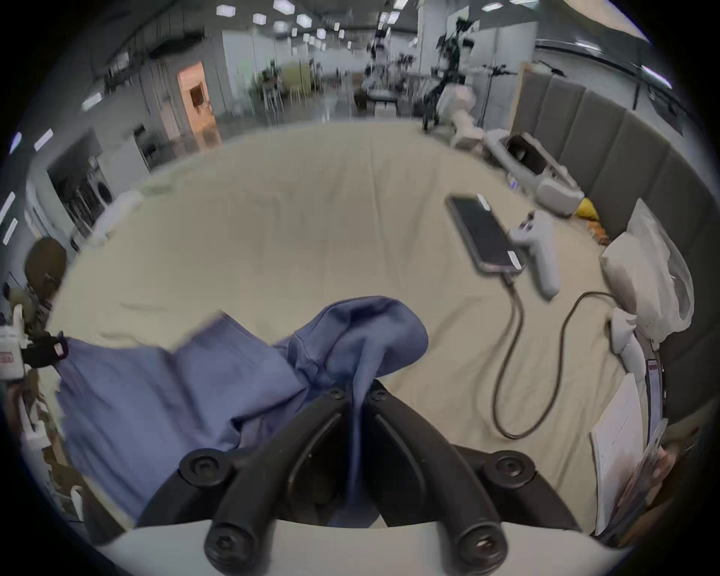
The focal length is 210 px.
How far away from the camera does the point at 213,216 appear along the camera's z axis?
279 millimetres

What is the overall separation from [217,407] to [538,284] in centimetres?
35.1

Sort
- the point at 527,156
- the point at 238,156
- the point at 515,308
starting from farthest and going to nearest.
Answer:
the point at 238,156 > the point at 527,156 > the point at 515,308

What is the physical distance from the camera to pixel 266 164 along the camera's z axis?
0.37 metres

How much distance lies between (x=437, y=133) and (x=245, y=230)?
614 millimetres

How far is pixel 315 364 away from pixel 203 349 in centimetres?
11.5

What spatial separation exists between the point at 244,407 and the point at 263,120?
481.3 cm

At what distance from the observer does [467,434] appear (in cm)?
12.7

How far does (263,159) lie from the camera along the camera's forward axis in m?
0.39

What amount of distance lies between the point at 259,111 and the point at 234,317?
581.3 cm

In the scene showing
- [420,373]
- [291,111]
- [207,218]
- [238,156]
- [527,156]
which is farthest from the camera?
[291,111]

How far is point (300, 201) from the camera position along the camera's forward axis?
283 millimetres

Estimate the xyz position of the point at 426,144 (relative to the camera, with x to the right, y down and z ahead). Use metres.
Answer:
(0.165, -0.358, 0.436)

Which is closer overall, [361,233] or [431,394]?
[431,394]

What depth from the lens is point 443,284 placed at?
204 millimetres

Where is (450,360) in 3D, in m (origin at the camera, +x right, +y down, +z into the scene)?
(0.076, 0.061, 0.162)

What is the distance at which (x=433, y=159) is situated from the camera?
37.6 cm

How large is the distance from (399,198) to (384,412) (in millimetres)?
278

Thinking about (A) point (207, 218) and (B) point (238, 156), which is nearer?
(A) point (207, 218)

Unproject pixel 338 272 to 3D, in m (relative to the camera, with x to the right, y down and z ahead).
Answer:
(-0.022, -0.016, 0.213)

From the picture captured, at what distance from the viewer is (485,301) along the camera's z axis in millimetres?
192

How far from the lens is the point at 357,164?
350 millimetres

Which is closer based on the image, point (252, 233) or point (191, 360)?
point (191, 360)
